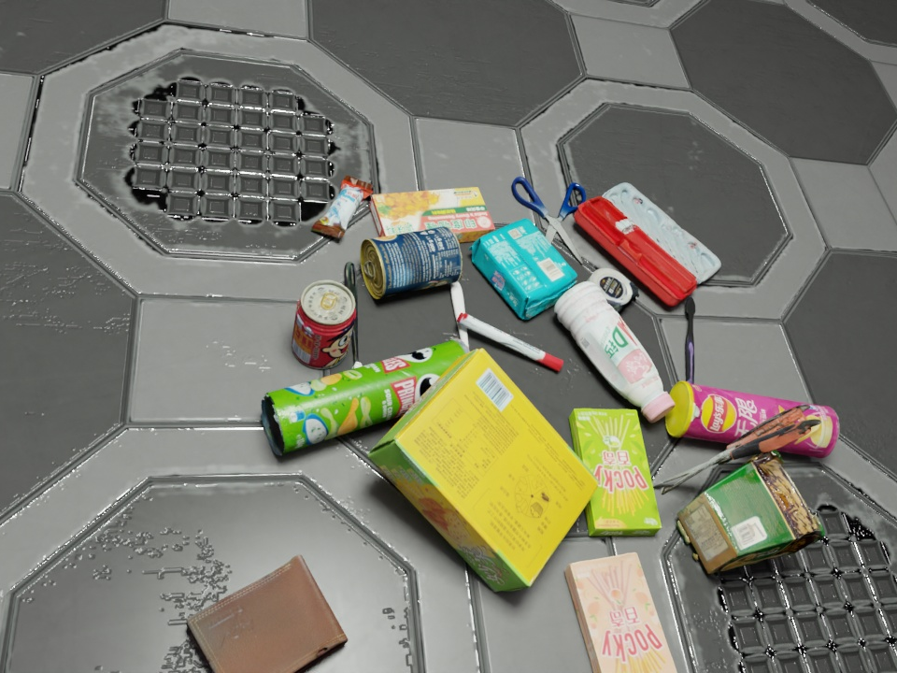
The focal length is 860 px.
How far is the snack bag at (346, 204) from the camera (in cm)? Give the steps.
Edges: (361, 180), (325, 236)
Actual size ≈ 8.8 cm
Apparent size = √((361 - 325)² + (236 - 180)²) = 67 px
Depth = focal length · actual size / apparent size = 860 · 8.8 / 67 = 113.0 cm
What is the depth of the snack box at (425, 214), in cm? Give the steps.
Edges: (374, 220), (490, 213)
Actual size ≈ 15.7 cm
Apparent size = √((490 - 374)² + (220 - 213)²) = 116 px
Depth = focal length · actual size / apparent size = 860 · 15.7 / 116 = 116.4 cm
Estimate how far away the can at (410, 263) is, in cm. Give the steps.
Edges: (360, 272), (461, 255)
Actual size ≈ 12.9 cm
Apparent size = √((461 - 360)² + (272 - 255)²) = 102 px
Depth = focal length · actual size / apparent size = 860 · 12.9 / 102 = 108.8 cm
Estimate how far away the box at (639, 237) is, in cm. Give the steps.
Edges: (587, 199), (691, 293)
Actual size ≈ 20.5 cm
Apparent size = √((691 - 587)² + (293 - 199)²) = 140 px
Depth = focal length · actual size / apparent size = 860 · 20.5 / 140 = 125.9 cm
